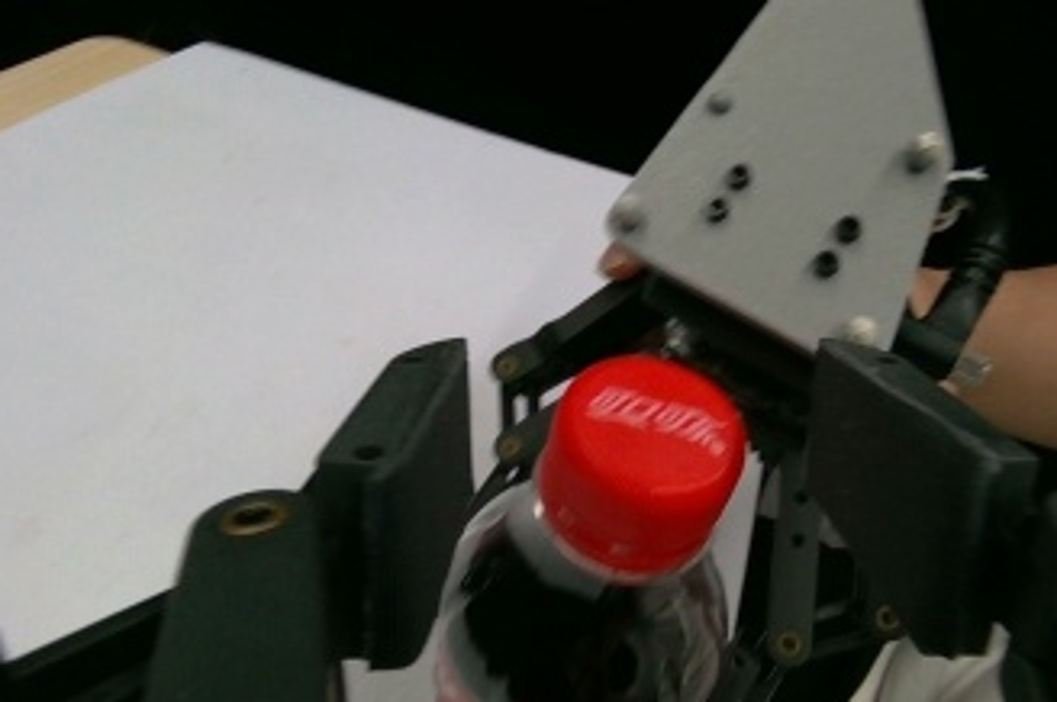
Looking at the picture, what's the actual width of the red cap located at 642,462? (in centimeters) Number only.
2.9

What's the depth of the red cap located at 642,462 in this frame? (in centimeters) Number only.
10.0

